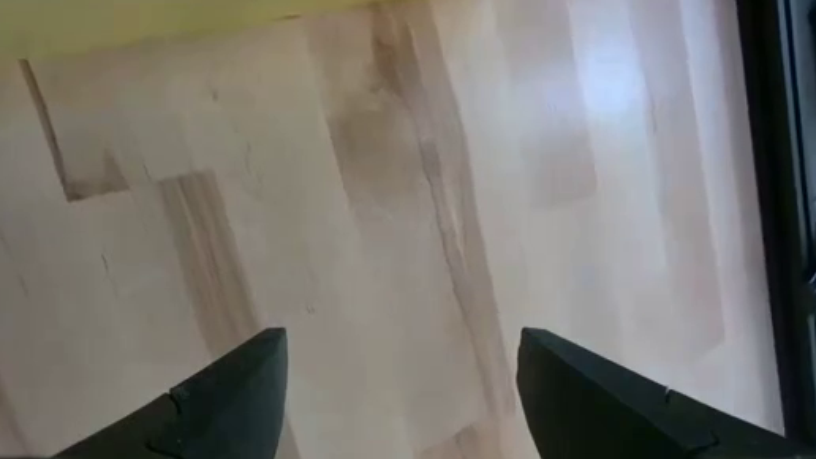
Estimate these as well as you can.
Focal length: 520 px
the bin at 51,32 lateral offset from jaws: Left by 8.6 centimeters
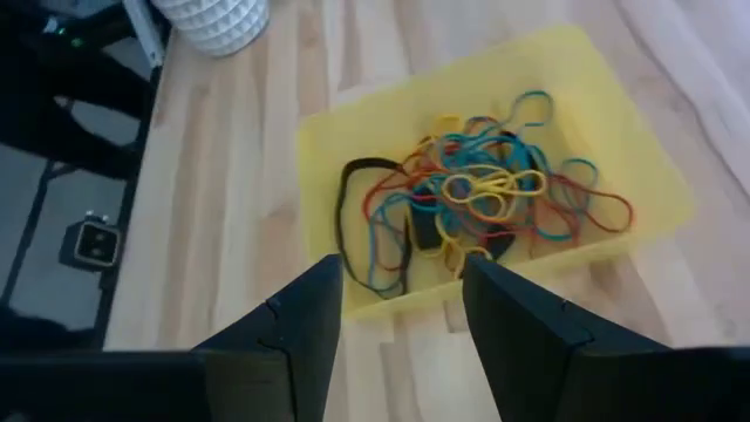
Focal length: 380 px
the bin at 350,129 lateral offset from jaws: Left by 3.5 centimeters
